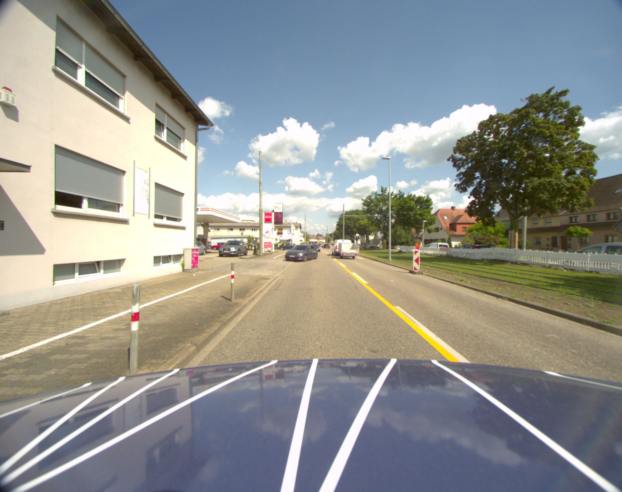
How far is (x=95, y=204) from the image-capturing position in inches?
255

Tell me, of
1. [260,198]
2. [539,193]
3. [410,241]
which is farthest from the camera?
[410,241]

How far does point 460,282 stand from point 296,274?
7.46 metres

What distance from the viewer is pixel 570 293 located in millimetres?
7548

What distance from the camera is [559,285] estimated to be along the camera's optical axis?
355 inches

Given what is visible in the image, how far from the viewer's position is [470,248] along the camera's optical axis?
72.1 ft

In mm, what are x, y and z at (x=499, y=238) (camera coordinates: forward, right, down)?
(37171, 30904, -1194)

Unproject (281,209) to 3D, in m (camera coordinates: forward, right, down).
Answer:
(35.26, -4.45, -5.49)

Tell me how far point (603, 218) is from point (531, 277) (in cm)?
2807

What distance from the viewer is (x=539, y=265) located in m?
14.9

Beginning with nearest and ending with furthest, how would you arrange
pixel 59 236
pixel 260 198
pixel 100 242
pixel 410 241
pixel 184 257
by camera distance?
pixel 59 236
pixel 100 242
pixel 184 257
pixel 260 198
pixel 410 241

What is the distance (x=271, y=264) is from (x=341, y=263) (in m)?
5.15

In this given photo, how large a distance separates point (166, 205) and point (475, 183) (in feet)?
80.9

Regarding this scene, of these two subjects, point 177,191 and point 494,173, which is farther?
point 494,173

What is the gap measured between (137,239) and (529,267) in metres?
21.5

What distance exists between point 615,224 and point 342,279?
35657 millimetres

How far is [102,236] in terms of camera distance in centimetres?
662

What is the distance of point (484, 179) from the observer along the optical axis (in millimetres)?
20233

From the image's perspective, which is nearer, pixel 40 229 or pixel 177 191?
pixel 40 229

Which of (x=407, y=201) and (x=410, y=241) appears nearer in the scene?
(x=407, y=201)

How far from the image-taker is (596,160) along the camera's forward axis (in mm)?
15243

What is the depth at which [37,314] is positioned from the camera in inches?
196

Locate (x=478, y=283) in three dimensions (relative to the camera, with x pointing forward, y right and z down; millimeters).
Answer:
(9455, 6980, 1551)
